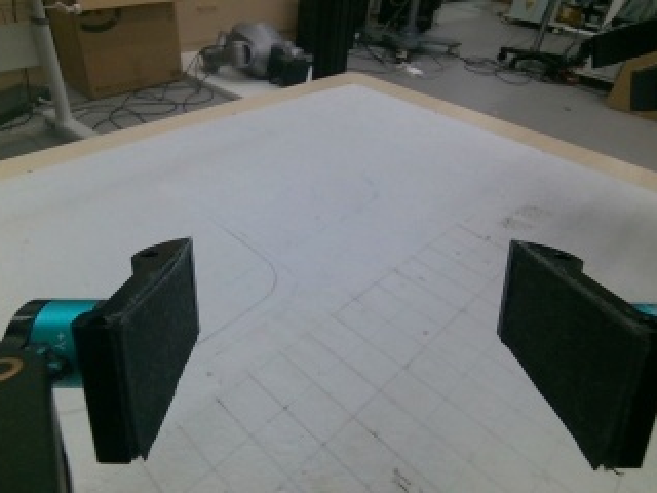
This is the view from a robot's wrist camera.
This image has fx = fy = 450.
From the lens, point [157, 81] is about 91.3in away.
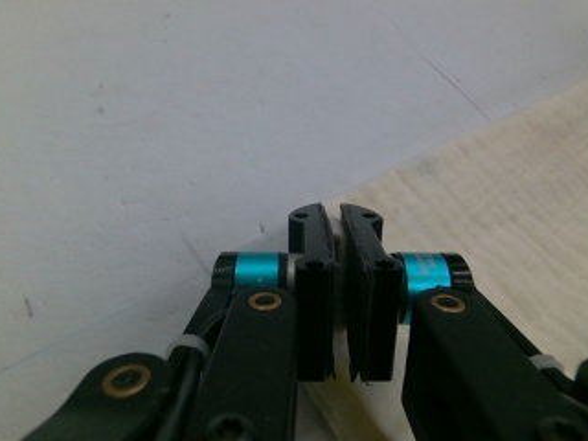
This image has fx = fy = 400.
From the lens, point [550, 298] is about 5.4in away.
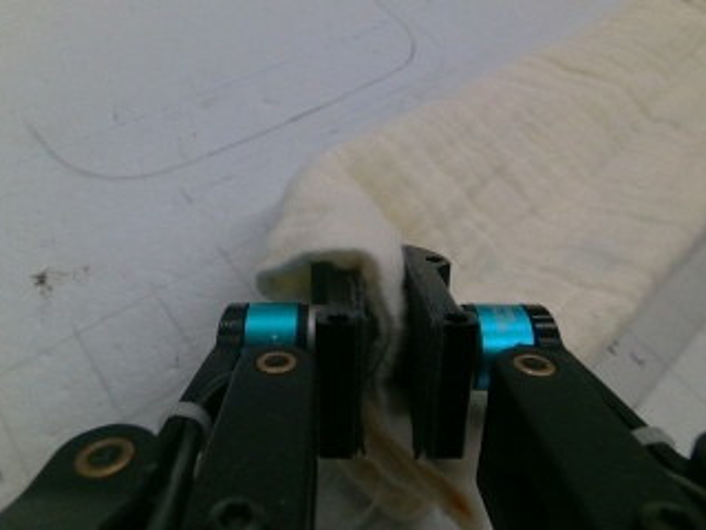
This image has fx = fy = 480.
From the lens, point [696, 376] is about 5.3in away.
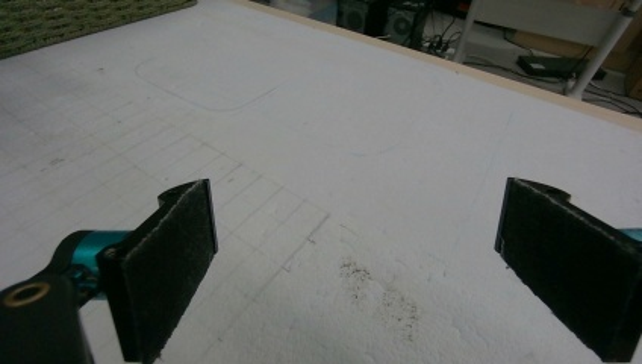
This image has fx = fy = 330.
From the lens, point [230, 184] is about 8.9in away.
